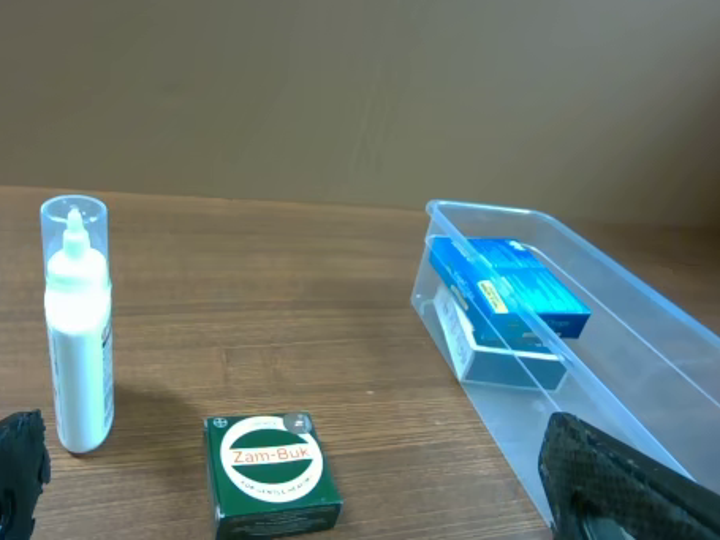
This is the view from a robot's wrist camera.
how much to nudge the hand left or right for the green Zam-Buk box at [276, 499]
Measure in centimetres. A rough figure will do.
About 1 cm left.
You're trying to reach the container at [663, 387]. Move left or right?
Right, I think.
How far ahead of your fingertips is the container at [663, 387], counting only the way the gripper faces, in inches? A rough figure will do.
Approximately 8 in.
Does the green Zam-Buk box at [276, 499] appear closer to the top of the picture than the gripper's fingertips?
No.
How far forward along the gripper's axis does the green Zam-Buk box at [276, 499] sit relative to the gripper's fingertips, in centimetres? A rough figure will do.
About 11 cm along the axis.
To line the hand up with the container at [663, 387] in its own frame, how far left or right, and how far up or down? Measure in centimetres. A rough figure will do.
Go 26 cm right and 17 cm down.
